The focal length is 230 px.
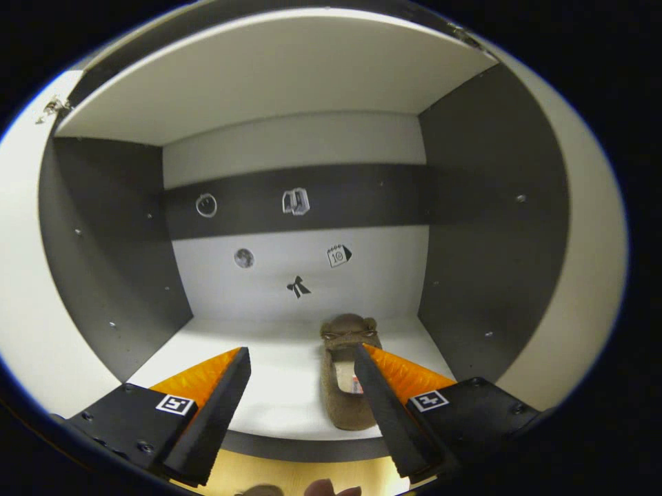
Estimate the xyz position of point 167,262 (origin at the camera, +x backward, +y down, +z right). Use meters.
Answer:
(-0.354, 0.032, -0.324)

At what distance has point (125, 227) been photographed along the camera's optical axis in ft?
0.801

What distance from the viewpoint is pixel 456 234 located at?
0.924ft

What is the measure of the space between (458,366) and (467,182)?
0.902 feet

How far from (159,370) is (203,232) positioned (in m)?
0.306

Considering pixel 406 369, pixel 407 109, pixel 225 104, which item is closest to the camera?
pixel 406 369

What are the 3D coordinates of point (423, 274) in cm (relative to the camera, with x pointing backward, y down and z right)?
(-40.0, 5.6, 17.9)

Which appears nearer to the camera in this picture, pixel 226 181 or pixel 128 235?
pixel 128 235

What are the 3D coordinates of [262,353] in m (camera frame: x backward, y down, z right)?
(-0.323, 0.203, -0.110)

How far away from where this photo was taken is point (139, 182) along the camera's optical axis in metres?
0.270

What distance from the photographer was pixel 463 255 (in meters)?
0.263

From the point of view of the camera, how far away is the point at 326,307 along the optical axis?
1.371ft

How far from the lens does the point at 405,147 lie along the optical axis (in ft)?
1.124

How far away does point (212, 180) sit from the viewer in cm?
34.7

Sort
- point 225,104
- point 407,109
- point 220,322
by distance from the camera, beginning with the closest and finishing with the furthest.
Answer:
point 225,104, point 407,109, point 220,322

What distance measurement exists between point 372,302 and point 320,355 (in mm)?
157

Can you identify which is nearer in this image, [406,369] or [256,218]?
[406,369]

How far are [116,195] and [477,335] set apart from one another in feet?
1.839

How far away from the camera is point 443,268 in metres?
0.323

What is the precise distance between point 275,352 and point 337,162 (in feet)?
1.243

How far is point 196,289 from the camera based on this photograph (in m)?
0.402

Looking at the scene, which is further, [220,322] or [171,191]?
[220,322]

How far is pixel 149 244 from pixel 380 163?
448mm
